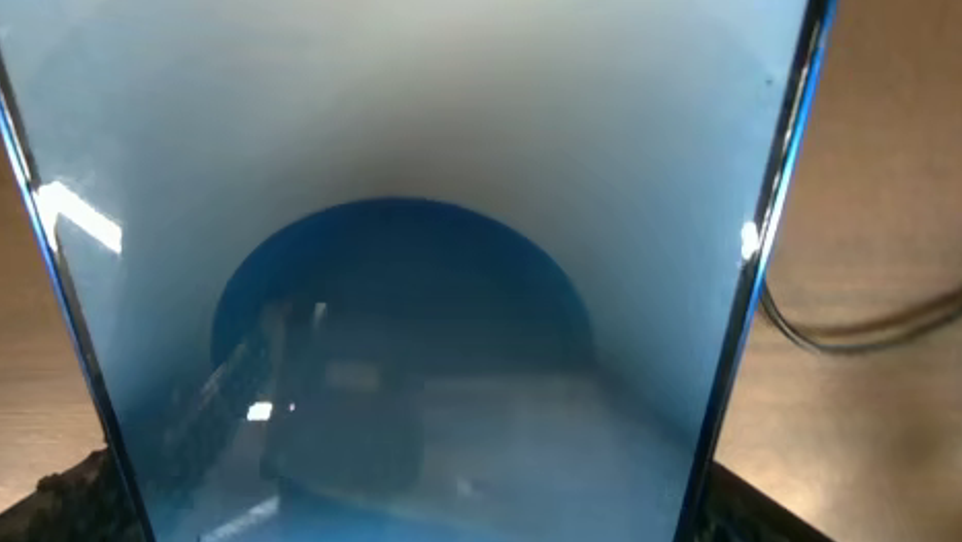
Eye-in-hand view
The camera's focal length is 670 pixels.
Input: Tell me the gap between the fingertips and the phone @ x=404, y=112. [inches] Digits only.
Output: 2.2
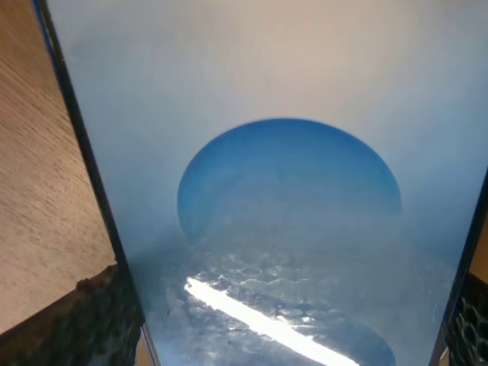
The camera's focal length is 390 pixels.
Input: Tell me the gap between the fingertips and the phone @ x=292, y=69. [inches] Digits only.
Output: 2.3
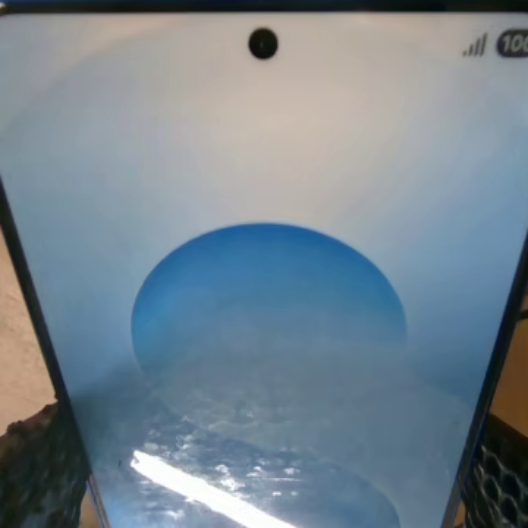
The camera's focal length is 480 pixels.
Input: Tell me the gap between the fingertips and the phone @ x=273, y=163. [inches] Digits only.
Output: 2.3
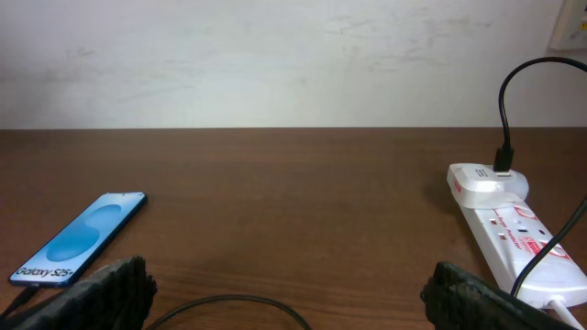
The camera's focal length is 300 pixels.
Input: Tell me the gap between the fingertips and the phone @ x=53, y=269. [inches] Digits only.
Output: 13.7
